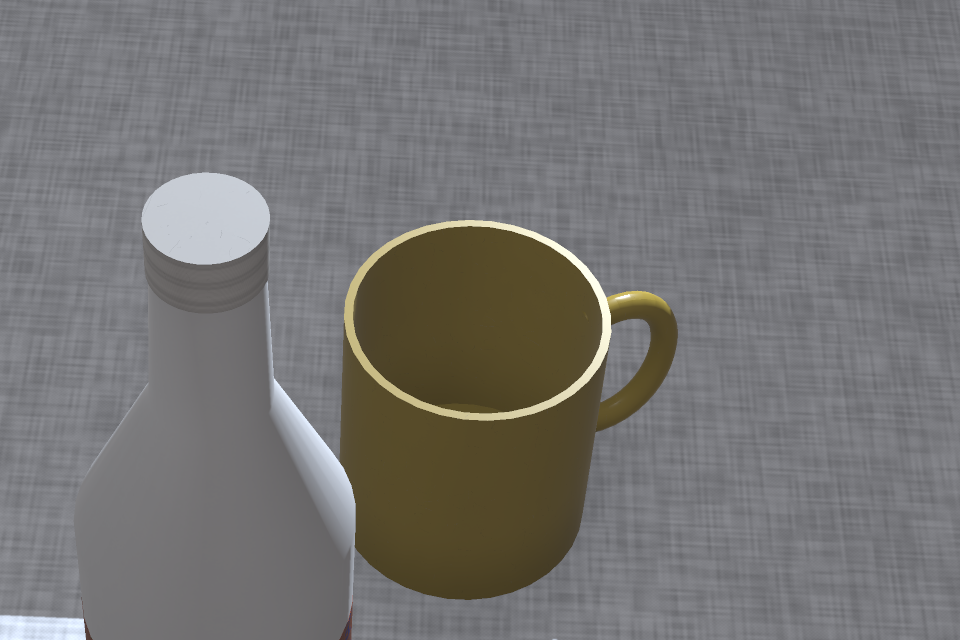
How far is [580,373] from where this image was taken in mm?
855

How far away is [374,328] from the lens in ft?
2.791

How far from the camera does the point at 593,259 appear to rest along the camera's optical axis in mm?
971

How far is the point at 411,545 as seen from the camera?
837 millimetres

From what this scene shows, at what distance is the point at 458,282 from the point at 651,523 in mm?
117

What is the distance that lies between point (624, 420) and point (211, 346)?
1.205 ft

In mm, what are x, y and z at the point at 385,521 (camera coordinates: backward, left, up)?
(-837, 33, -71)

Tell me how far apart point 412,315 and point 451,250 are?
33mm

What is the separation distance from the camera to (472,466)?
0.797 m

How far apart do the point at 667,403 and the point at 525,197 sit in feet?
0.398

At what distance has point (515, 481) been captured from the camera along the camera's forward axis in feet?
2.650

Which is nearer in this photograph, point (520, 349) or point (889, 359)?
point (520, 349)

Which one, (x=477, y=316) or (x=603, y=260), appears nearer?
(x=477, y=316)

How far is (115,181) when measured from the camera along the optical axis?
3.226 feet

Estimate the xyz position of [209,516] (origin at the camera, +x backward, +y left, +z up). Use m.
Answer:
(-0.604, 0.069, -0.050)

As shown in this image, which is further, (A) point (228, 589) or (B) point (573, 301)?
(B) point (573, 301)

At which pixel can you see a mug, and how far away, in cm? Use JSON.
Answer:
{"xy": [486, 355], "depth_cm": 88.8}

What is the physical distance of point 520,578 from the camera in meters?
0.855
